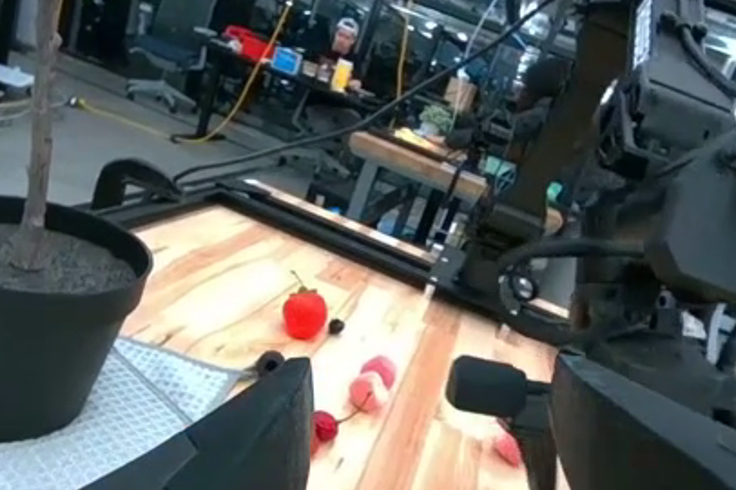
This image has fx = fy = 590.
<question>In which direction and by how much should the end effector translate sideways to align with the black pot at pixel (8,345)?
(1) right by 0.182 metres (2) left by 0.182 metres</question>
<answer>2</answer>
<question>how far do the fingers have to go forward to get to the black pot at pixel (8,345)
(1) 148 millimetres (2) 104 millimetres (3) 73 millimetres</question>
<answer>1</answer>
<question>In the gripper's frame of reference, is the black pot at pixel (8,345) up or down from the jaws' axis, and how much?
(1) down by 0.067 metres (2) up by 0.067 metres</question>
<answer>1</answer>
